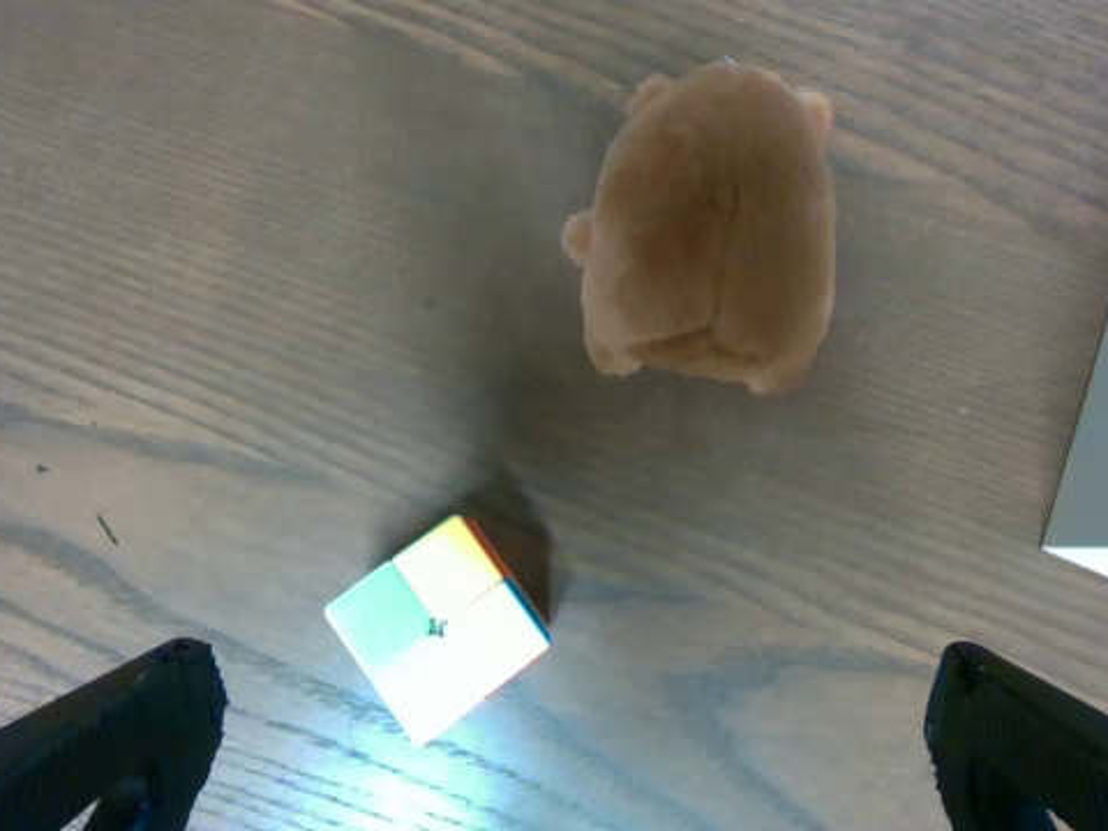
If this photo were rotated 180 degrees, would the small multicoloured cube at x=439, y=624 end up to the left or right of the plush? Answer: right
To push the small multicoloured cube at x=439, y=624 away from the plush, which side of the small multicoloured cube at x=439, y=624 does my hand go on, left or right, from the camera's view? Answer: right
